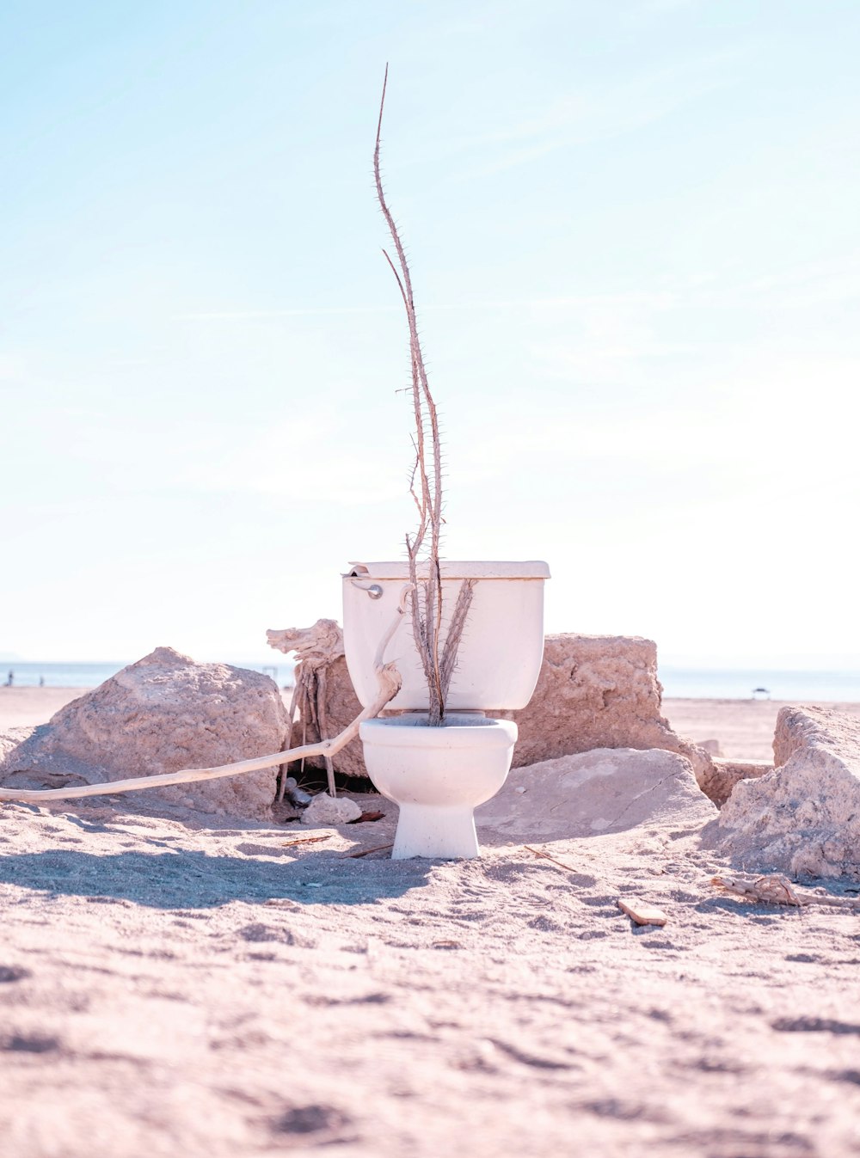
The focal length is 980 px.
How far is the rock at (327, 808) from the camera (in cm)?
474.6
